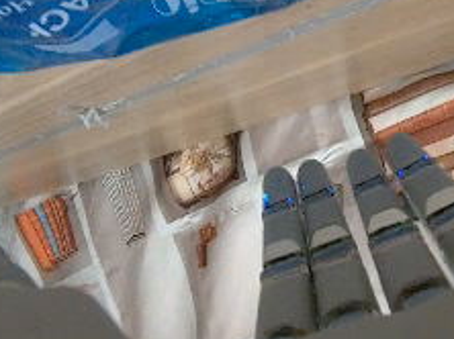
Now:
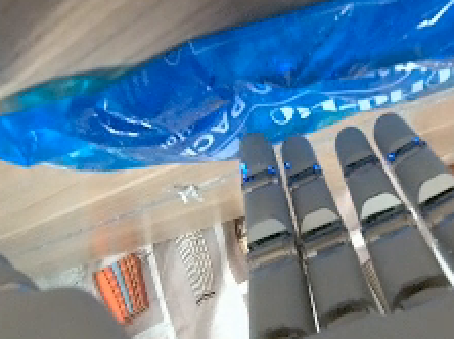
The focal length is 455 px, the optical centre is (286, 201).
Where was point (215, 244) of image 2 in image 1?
[144, 182]
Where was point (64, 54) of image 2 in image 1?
out of view
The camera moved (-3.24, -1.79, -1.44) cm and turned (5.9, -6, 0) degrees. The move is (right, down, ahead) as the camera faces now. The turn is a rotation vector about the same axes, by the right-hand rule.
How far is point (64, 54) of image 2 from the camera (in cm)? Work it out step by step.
Match in image 1: out of view, so can't triangulate
Depth ~ 15.2 cm
